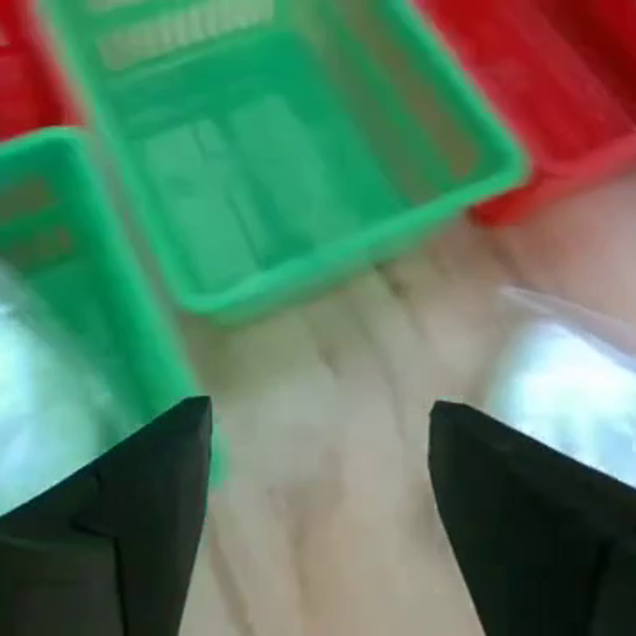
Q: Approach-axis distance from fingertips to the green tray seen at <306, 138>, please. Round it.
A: 15 centimetres.
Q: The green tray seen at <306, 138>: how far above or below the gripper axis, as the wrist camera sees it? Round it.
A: 4 centimetres up.
